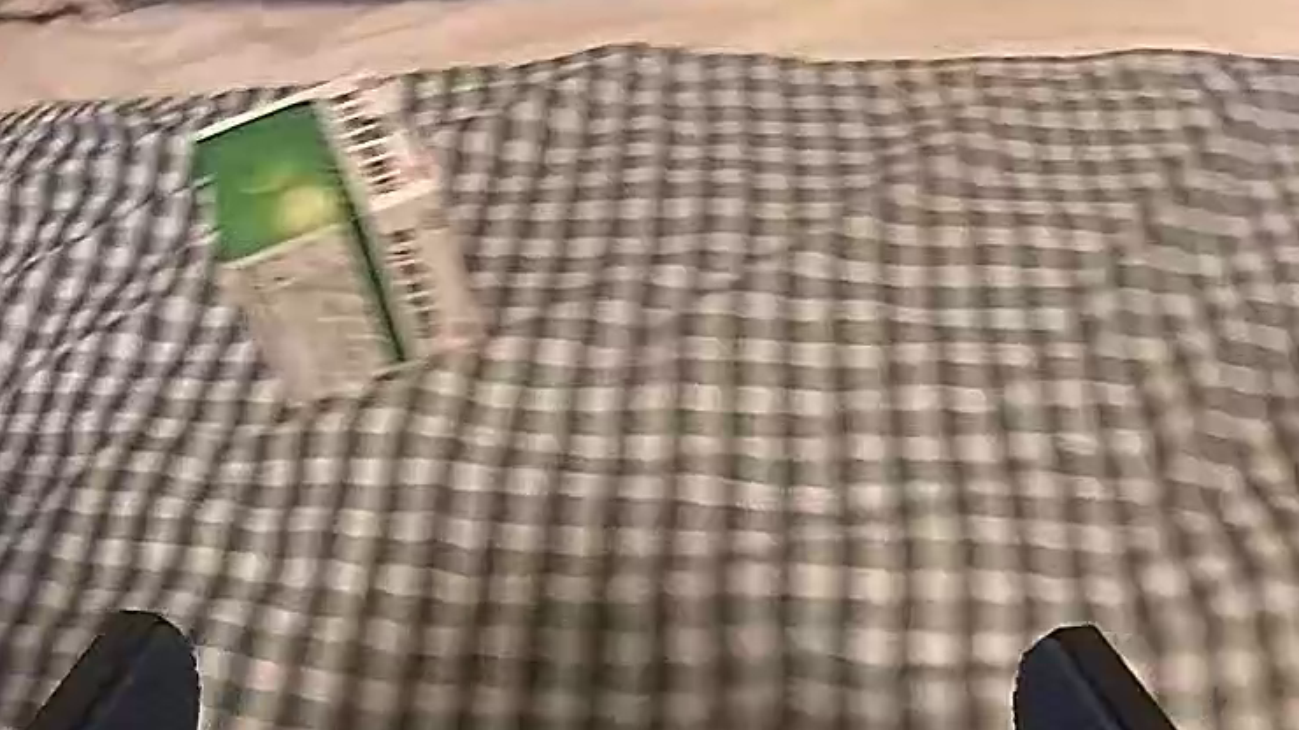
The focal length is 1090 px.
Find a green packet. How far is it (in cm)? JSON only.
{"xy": [323, 204], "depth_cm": 35.4}
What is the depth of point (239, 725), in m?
0.303
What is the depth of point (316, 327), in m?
0.370
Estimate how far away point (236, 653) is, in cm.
32.0
